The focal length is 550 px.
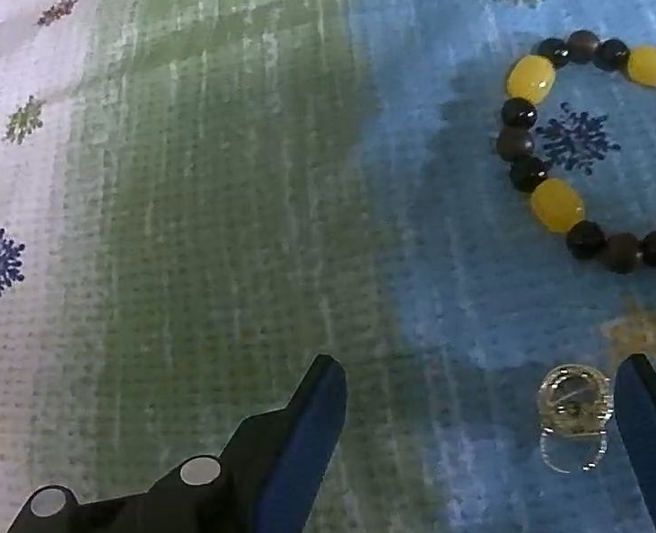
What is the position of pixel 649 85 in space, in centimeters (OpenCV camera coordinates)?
(9.1, -5.3, 13.4)

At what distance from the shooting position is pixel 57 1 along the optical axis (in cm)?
20.9

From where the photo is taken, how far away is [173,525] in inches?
2.87

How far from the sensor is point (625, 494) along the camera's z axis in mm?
106

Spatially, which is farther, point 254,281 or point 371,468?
point 254,281

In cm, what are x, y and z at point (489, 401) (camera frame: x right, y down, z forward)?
(3.6, 3.2, 12.2)

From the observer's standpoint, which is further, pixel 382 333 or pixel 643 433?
pixel 382 333

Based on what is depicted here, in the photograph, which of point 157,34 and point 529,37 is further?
point 157,34

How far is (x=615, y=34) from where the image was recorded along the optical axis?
14.3cm

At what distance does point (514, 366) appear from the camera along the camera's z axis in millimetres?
123

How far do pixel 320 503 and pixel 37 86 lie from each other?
18.3 centimetres

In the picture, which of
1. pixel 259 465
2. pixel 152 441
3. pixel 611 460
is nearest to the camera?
pixel 259 465

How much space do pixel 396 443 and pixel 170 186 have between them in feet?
0.32

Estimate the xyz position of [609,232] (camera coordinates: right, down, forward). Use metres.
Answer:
(0.071, -0.008, 0.126)

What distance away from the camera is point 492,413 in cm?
12.1

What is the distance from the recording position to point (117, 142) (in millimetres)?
172

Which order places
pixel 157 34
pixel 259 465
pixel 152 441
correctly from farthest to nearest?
pixel 157 34, pixel 152 441, pixel 259 465

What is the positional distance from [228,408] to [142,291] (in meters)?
0.04

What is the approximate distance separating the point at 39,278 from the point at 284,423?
10.9 centimetres

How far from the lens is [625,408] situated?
0.10 meters

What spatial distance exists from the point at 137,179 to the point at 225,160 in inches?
1.20

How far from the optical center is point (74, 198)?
0.552ft

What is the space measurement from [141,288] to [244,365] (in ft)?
0.13
